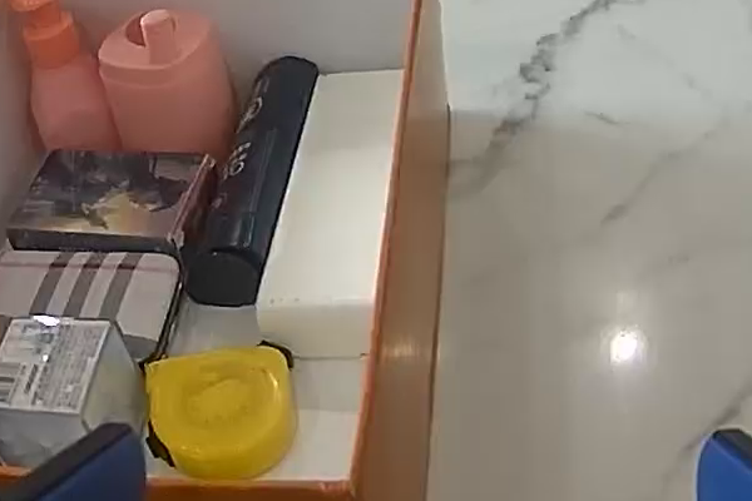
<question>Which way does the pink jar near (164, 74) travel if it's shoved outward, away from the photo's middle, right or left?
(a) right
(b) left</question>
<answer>b</answer>
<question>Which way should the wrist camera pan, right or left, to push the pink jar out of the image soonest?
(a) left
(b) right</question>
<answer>b</answer>
